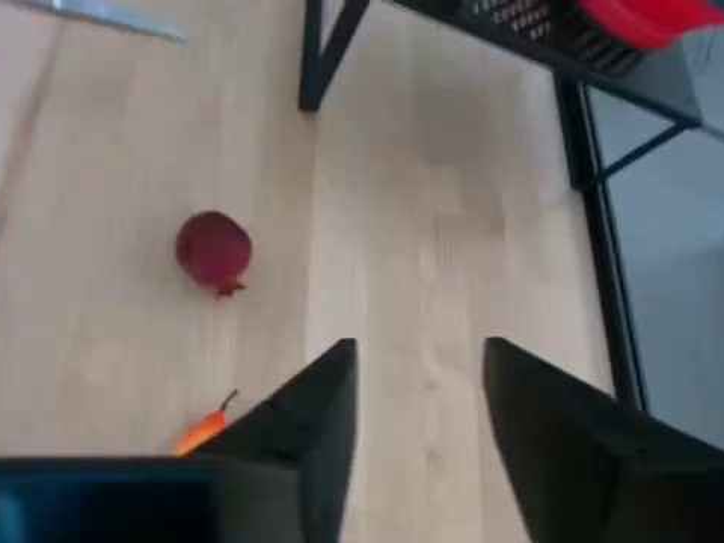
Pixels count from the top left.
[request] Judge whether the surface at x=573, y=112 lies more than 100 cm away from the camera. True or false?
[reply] false
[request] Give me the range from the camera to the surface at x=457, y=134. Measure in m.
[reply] 0.473 m
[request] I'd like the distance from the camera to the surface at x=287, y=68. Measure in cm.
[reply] 41.2 cm
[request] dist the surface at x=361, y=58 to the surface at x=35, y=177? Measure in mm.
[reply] 288 mm
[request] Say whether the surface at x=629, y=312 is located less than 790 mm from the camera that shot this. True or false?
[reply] true
